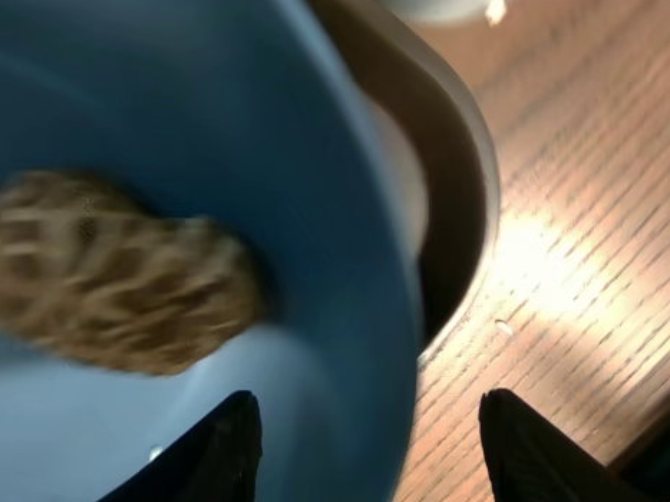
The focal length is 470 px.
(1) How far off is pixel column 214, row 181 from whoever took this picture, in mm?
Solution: 104
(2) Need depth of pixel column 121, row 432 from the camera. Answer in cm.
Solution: 13.2
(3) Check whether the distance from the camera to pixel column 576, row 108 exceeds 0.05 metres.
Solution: Yes
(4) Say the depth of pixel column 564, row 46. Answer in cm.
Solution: 11.0
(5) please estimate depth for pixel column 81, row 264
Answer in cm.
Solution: 9.0
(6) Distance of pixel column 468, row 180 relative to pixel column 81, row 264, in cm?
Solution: 8.4
